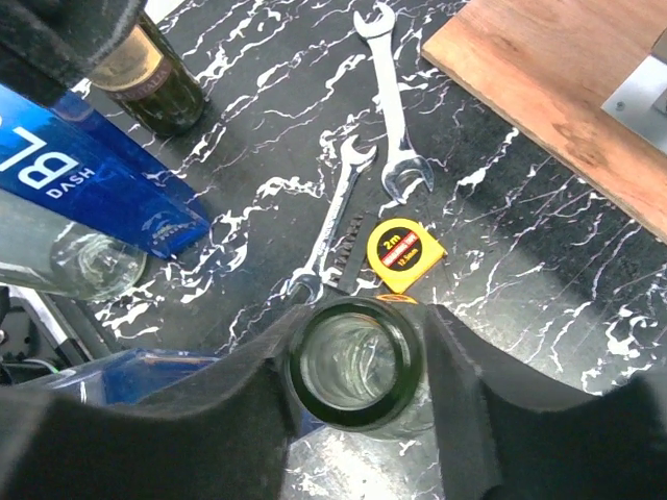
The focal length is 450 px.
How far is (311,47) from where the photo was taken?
482mm

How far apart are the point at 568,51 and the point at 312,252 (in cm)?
31.2

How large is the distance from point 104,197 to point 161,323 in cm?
14.7

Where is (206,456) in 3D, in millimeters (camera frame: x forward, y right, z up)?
(52, -14, -23)

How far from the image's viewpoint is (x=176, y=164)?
1.558 feet

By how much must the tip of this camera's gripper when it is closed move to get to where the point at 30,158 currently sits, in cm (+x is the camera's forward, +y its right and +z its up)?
(12.2, -17.7, 7.1)

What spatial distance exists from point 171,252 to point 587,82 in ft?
1.387

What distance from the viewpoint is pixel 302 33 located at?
0.489m

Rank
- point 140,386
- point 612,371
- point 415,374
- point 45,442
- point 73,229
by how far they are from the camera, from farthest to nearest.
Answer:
point 73,229, point 612,371, point 140,386, point 415,374, point 45,442

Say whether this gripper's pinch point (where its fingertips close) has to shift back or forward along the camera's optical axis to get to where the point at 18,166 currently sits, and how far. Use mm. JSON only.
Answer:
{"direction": "forward", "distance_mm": 121}

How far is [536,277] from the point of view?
14.95 inches

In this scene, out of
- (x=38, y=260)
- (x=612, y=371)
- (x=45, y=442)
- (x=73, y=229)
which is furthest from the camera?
(x=73, y=229)

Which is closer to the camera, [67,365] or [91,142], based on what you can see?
[91,142]

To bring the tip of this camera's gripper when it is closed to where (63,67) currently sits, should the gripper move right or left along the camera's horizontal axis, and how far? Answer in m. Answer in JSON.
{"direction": "left", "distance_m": 0.048}

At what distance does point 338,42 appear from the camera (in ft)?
1.568

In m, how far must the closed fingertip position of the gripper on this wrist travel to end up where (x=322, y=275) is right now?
0.266

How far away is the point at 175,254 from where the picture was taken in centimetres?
44.7

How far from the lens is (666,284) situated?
1.174 ft

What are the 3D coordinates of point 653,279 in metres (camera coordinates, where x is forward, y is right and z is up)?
(0.361, 0.274, -0.025)

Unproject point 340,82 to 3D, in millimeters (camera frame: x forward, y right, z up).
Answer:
(464, 8, 171)

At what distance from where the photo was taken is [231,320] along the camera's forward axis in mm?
420

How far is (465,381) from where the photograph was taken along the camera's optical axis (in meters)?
0.081

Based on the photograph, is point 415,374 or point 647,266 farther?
point 647,266

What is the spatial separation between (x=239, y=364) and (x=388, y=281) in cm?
30.3

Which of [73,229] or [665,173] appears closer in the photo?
[665,173]

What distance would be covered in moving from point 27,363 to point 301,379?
40.6cm

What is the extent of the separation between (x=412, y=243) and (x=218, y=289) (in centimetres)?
18.5
